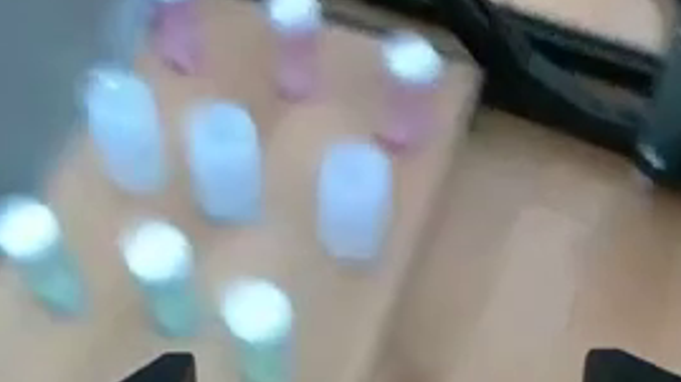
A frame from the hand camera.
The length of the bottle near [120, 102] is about 69 millimetres.
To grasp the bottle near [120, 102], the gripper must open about 35 millimetres.
